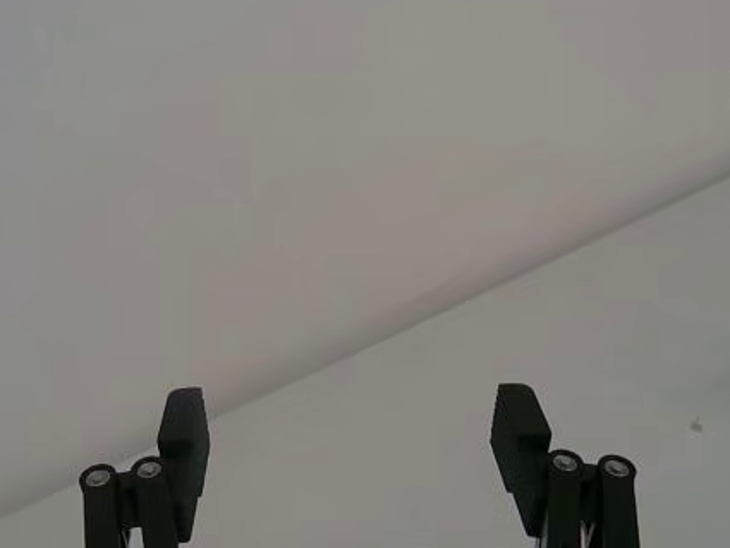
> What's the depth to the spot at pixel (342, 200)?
It's 38.1 centimetres away.
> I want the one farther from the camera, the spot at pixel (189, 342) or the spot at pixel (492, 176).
The spot at pixel (492, 176) is more distant.
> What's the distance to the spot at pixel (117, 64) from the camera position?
Depth: 29.2 centimetres.
